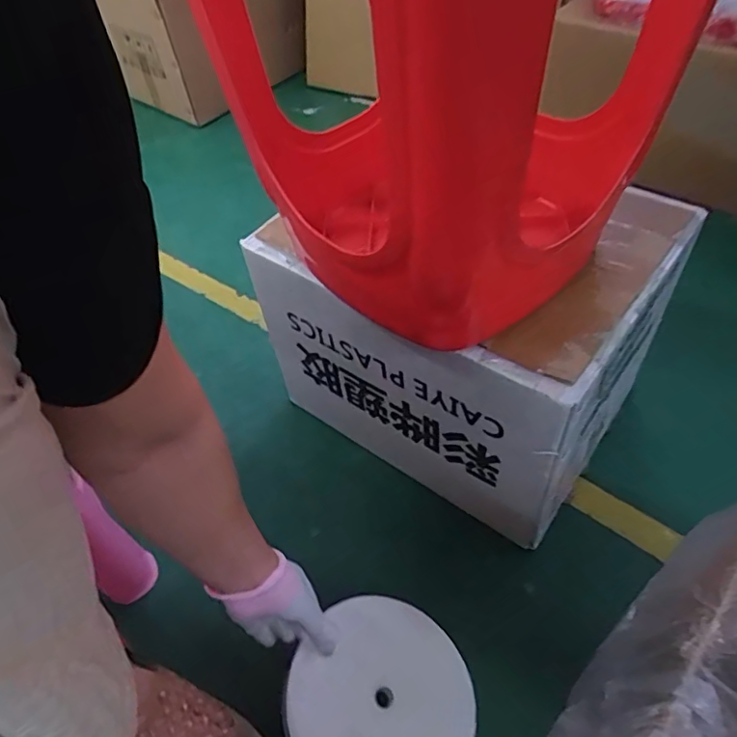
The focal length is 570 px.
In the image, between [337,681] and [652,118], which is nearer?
[652,118]

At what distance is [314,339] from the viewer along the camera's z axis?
69.6 cm

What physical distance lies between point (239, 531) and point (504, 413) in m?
0.261

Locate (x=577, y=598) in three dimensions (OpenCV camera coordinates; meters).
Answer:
(0.244, 0.268, 0.666)

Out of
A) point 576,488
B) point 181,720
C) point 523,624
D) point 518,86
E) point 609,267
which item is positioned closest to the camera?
point 518,86

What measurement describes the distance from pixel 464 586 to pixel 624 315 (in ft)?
1.275

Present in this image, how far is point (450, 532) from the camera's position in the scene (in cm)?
75.0

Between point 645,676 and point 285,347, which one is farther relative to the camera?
point 285,347

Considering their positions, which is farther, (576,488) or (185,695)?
(576,488)

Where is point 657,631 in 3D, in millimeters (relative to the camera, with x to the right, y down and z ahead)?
(181, 165, 357)

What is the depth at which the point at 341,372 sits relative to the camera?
2.333 ft

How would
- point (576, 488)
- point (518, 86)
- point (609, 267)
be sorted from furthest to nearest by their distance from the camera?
point (576, 488)
point (609, 267)
point (518, 86)

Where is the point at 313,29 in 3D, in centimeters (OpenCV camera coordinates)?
(-14.4, -89.5, 150.6)

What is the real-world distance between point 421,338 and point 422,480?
31.9cm

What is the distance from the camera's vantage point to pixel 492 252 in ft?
1.379

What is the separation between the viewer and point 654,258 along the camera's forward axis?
58.7 cm

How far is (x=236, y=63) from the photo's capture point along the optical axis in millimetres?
456

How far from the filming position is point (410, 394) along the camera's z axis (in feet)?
2.080

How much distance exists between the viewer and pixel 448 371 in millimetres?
557

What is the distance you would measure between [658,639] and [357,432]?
1.637ft

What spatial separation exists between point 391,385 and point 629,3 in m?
0.802

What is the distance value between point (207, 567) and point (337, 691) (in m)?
0.225

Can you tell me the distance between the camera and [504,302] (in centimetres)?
47.5
